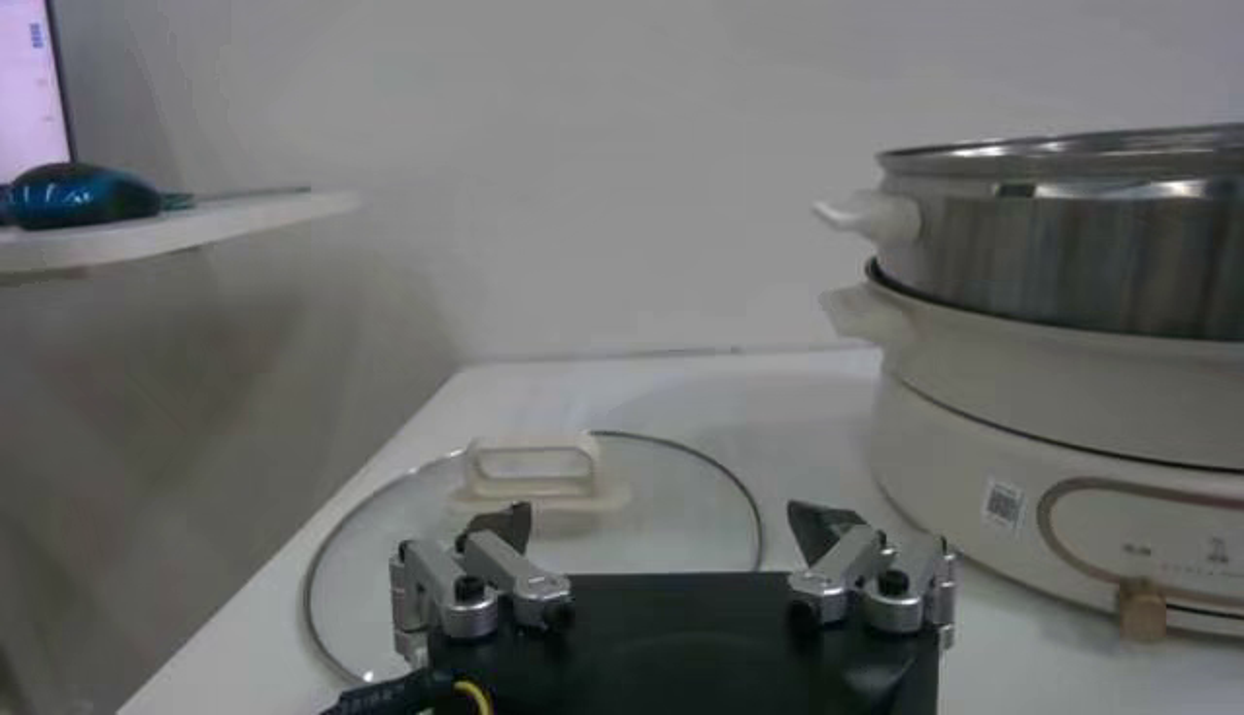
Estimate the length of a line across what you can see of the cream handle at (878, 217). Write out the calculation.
Actual span ~ 4.9 cm
Opposite edges: (823, 217), (920, 217)
Span in the image = 920 - 823 = 97 px
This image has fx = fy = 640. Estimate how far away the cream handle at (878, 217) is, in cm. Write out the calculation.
Depth = focal length * actual span / span in the image = 640 * 4.9 / 97 = 32.3 cm
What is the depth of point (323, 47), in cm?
67.3
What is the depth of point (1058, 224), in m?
0.267
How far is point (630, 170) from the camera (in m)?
0.682
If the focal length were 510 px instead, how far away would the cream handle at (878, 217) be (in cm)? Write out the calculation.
Depth = focal length * actual span / span in the image = 510 * 4.9 / 97 = 25.8 cm
